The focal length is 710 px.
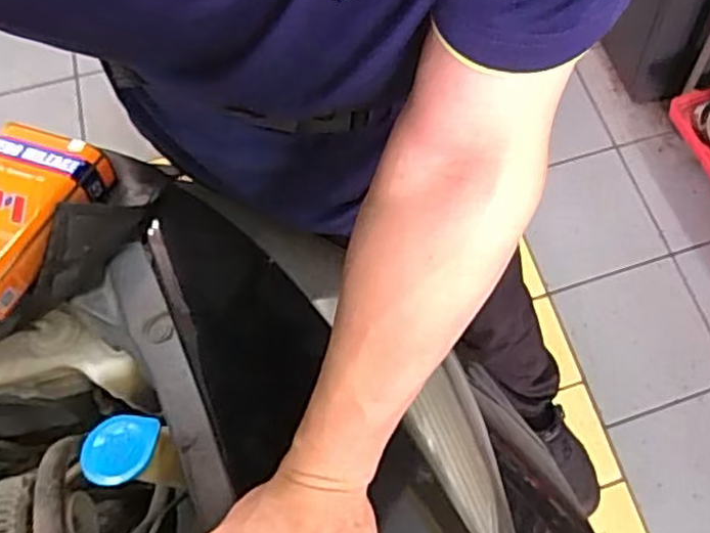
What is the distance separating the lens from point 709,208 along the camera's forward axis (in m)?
1.555

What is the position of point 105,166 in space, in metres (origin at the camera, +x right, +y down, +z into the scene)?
(-0.251, -0.108, 0.789)

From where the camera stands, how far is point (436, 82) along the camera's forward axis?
1.087ft

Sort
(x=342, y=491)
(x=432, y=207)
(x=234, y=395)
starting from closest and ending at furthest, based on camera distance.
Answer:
1. (x=432, y=207)
2. (x=342, y=491)
3. (x=234, y=395)

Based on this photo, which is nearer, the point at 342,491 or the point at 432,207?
the point at 432,207

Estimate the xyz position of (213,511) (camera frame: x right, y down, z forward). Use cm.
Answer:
(-9.9, 17.9, 56.8)

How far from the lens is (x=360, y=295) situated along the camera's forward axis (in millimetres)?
430

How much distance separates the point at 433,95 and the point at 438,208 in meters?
0.067

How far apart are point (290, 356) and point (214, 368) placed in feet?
0.214

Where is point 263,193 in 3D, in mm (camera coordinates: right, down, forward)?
(-74, -65, 633)

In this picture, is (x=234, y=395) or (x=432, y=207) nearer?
(x=432, y=207)

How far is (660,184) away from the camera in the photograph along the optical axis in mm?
1597

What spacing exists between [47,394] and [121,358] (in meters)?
0.186

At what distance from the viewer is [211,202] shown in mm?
816

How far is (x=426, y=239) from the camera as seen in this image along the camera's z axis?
39.0 cm

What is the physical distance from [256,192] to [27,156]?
28.3 centimetres

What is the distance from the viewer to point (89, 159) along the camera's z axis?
30.61 inches

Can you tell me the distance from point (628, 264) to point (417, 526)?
1.049 metres

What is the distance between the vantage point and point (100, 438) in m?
0.702

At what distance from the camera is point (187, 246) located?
2.390ft

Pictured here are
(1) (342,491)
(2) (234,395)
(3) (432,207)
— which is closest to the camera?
(3) (432,207)

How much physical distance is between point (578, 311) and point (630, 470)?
1.107 feet
